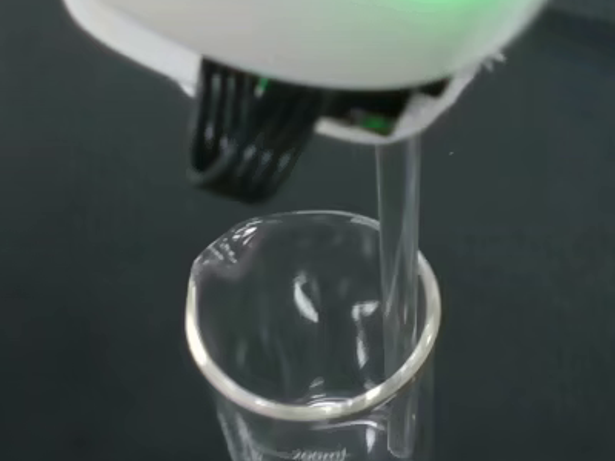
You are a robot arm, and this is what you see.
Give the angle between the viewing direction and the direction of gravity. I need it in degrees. 41
